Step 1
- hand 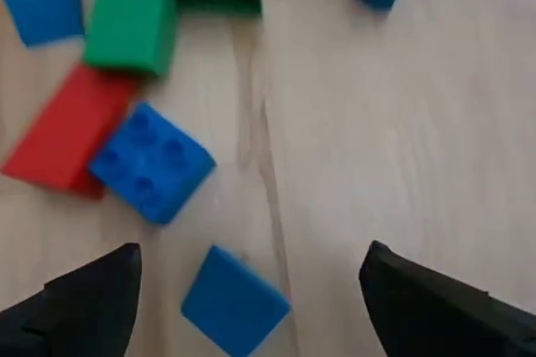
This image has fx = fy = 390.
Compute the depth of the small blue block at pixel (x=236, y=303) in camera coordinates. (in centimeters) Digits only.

13.4

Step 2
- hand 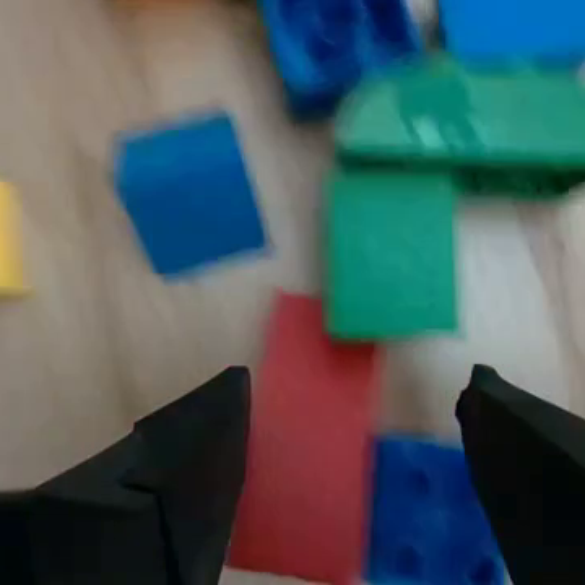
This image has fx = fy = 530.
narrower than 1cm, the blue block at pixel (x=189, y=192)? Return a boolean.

False

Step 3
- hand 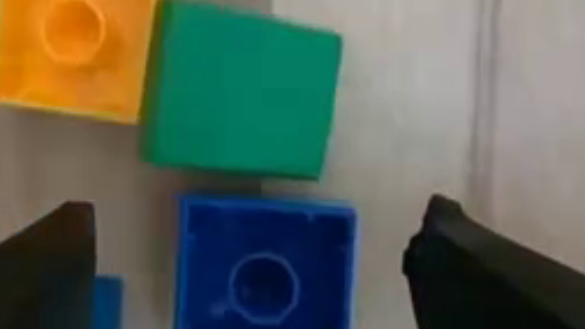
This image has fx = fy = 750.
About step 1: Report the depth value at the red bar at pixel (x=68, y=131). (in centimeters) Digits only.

15.1

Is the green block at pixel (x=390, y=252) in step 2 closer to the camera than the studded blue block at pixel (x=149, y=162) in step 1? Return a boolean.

True

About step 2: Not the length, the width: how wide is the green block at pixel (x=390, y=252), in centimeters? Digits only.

2.9

